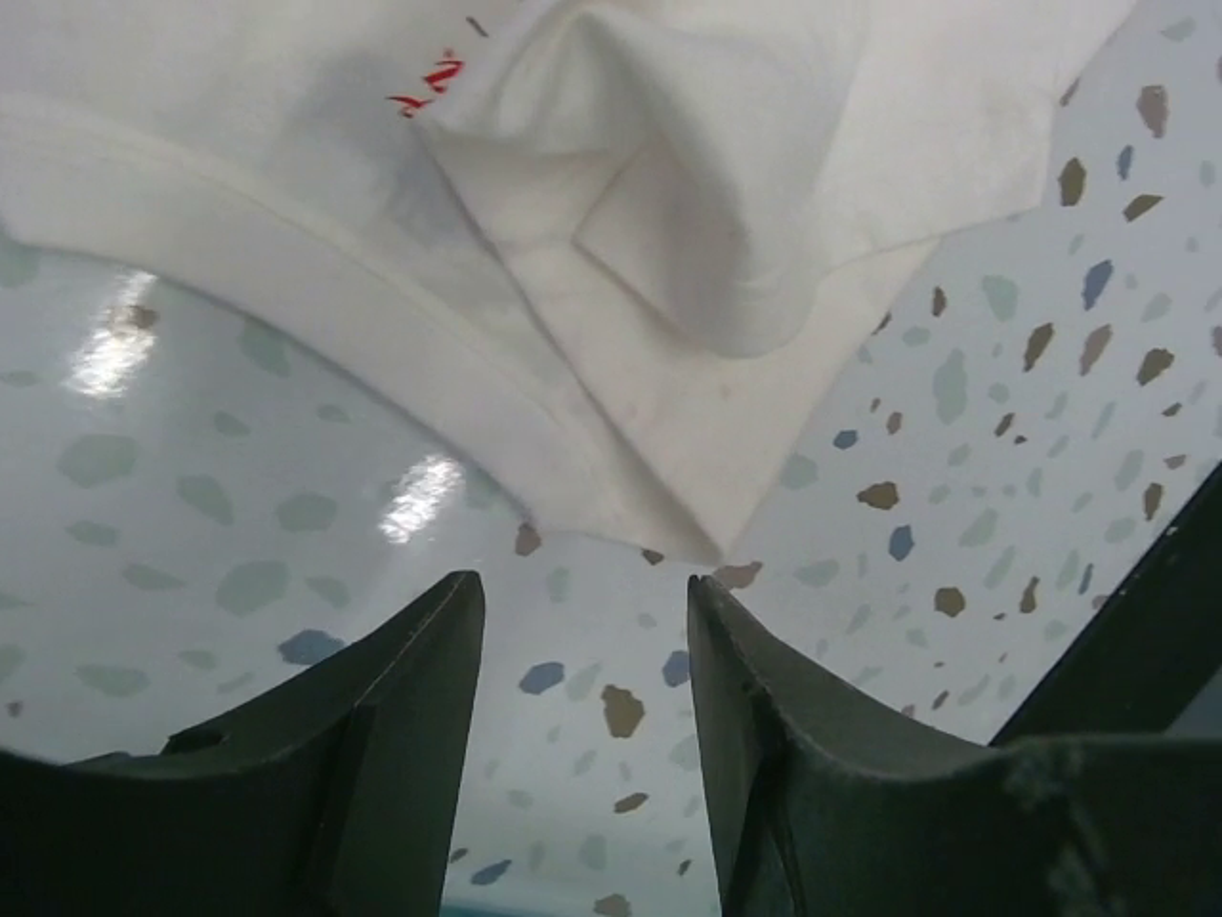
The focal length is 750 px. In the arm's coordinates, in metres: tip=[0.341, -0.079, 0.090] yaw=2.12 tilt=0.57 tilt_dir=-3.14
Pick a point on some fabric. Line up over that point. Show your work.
Fabric: pixel (701, 182)
Where the gripper would land: (506, 454)
Offset right in the image ≈ 0.037 m
Offset up in the image ≈ 0.076 m
Image right, in the arm's axes = (cos(yaw), sin(yaw)) = (cos(2.12), sin(2.12)) = (-0.522, 0.853)
Image up, in the arm's axes = (-sin(yaw), cos(yaw)) = (-0.853, -0.522)
Move = offset right · image right + offset up · image up = 0.037 · (-0.522, 0.853) + 0.076 · (-0.853, -0.522) = (-0.084, -0.008) m
New position = tip + move = (0.341, -0.079) + (-0.084, -0.008) = (0.257, -0.087) m
Length of the move = √((-0.084)² + (-0.008)²) = 0.084 m
Already lined up (within 0.02 m)? 0.084 ≥ 0.02, so no
